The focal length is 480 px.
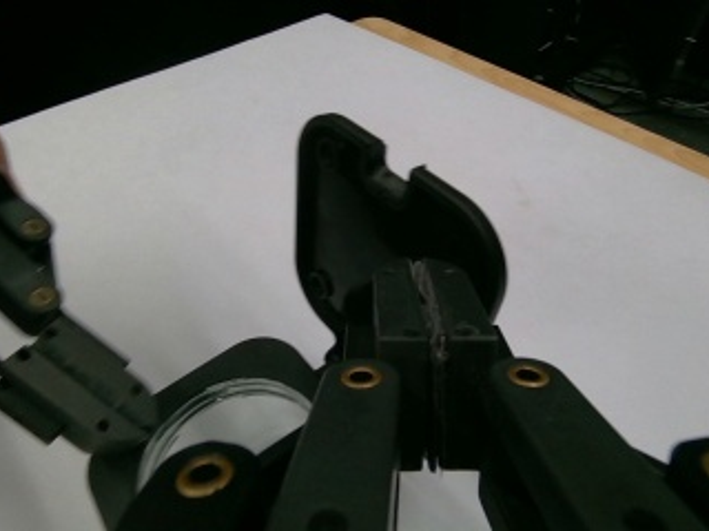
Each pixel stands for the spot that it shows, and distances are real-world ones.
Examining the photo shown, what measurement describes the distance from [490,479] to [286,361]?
0.099m

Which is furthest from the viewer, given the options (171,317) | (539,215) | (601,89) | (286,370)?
(601,89)

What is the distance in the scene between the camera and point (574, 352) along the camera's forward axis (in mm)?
252

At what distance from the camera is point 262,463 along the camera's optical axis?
6.3cm

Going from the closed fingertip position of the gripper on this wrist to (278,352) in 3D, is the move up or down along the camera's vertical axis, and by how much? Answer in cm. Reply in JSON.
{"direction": "down", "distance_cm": 2.1}

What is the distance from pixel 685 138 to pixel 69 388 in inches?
64.80

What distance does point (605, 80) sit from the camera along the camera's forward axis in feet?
5.040

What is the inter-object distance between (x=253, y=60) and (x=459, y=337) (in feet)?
1.552

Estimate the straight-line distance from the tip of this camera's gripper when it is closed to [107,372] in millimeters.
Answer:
91

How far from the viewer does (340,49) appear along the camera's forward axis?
497 mm

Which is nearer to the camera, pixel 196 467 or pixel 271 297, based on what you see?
pixel 196 467

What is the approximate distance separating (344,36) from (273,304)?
35.8cm

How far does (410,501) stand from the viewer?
207 mm

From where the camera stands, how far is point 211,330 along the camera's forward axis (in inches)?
10.67

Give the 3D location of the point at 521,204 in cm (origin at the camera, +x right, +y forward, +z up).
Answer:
(11.7, 33.1, 4.2)

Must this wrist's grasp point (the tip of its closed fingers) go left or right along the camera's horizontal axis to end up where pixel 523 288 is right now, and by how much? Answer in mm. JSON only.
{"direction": "right", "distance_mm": 87}

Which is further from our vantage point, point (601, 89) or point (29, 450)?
point (601, 89)

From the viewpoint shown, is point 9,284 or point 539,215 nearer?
point 9,284

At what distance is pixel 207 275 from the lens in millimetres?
297

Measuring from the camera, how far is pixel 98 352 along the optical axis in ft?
0.463

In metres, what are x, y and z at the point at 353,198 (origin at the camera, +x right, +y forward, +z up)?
(0.000, 0.116, 0.016)

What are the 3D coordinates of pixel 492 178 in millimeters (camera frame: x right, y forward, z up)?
(103, 351, 65)

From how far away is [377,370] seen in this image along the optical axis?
73 millimetres

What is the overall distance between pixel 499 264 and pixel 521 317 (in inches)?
7.40

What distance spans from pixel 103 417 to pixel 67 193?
0.274 m

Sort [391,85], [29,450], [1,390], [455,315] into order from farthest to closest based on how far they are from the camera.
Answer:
[391,85] > [29,450] > [1,390] > [455,315]

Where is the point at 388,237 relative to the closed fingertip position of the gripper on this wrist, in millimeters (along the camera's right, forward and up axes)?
(-6, 3, 15)
